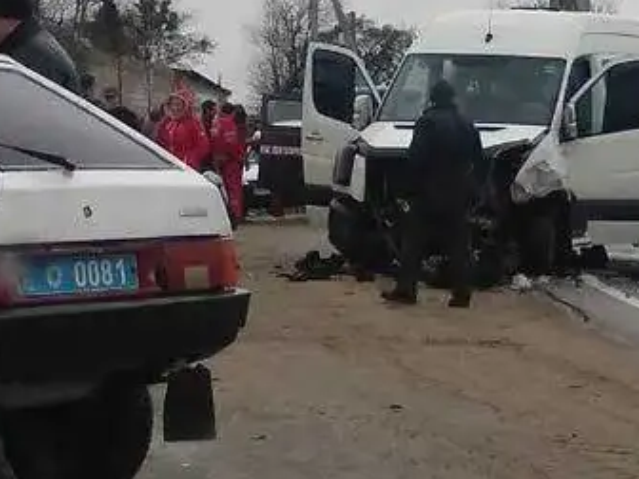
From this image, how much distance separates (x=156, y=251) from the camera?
6857mm

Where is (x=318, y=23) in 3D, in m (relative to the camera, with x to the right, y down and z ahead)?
(-0.01, -8.42, 76.57)

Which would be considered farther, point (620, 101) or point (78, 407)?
point (620, 101)

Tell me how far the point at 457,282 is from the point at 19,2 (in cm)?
807

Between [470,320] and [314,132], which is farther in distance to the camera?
[314,132]

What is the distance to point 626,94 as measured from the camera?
19.1 meters

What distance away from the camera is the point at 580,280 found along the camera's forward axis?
18526 millimetres

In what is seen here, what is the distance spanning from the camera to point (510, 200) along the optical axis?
693 inches

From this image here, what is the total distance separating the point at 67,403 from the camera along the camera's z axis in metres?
7.23

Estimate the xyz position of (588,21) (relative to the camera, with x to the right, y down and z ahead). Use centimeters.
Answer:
(268, -219, 1932)

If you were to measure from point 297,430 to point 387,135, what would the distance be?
9041mm

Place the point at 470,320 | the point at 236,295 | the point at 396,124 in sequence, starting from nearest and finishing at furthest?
the point at 236,295 < the point at 470,320 < the point at 396,124

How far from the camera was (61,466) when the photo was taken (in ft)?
24.8

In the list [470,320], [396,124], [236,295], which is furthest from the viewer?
[396,124]

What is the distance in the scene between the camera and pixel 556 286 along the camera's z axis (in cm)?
1786

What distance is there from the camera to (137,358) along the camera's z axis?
6.76 m

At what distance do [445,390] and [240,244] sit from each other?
12.8 meters

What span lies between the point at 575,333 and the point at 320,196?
5973 millimetres

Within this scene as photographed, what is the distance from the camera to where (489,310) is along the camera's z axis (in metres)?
15.1

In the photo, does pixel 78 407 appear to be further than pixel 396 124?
No

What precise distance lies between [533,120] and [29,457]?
37.3 ft

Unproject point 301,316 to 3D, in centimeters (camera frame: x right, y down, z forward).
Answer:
(-12, 55, 1418)

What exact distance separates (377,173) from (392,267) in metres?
0.92
